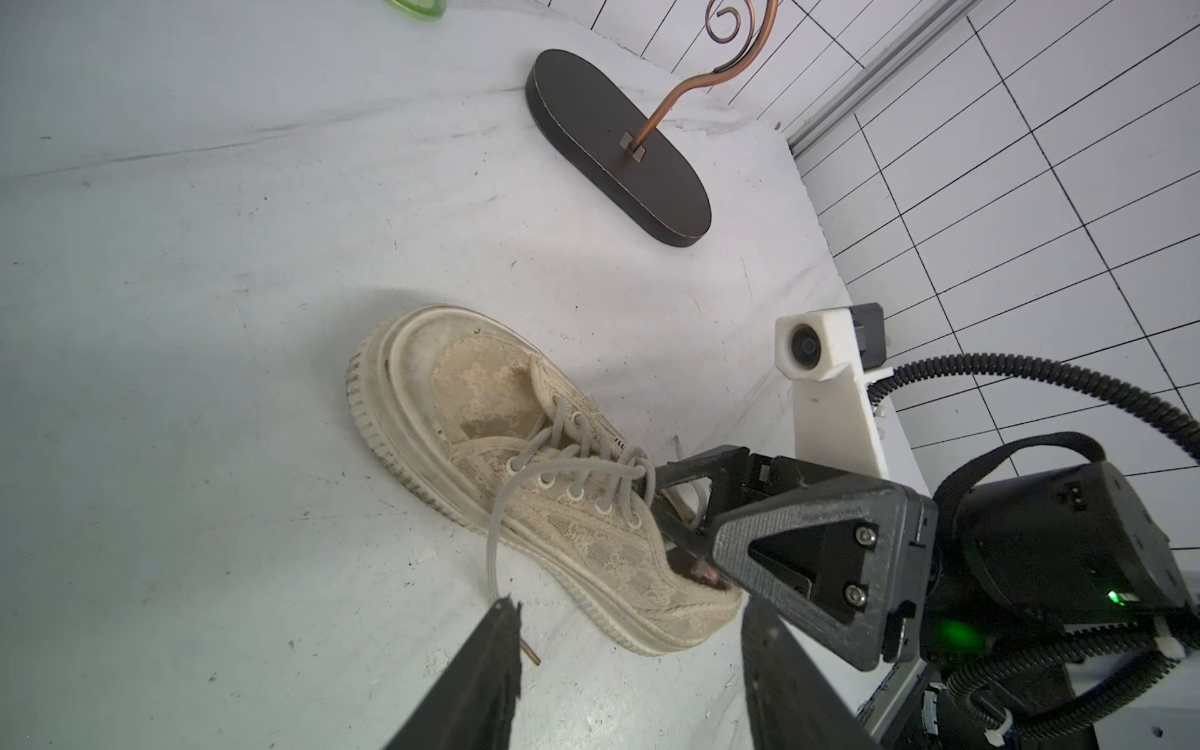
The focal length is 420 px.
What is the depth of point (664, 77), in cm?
55.8
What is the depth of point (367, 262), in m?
0.245
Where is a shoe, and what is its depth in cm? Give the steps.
Position in the image: (472, 417)
Endpoints: (400, 315), (667, 651)
Apparent size = √((667 - 400)² + (651 - 315)²) = 429 px
Physical size ≈ 21.7 cm
Distance = focal length · physical size / apparent size = 420 · 21.7 / 429 = 21.2 cm
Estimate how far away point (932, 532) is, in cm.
17.3
